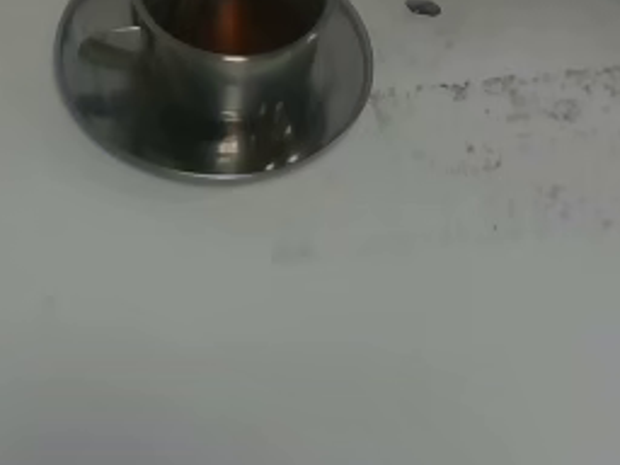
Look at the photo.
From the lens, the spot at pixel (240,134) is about 427mm away.
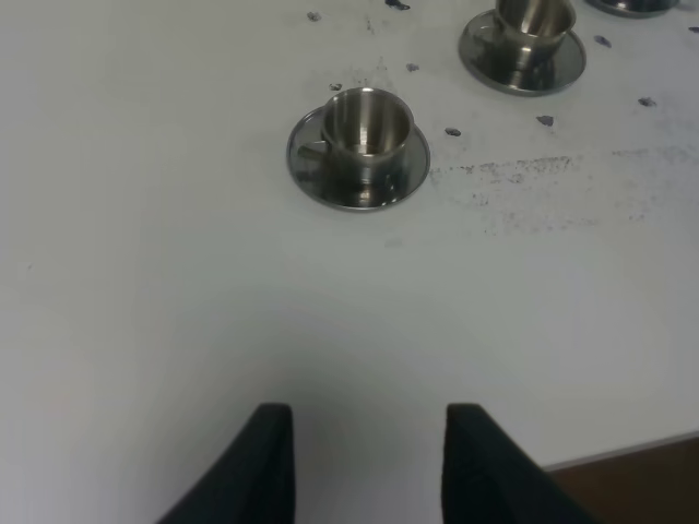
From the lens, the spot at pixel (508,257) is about 416mm away.
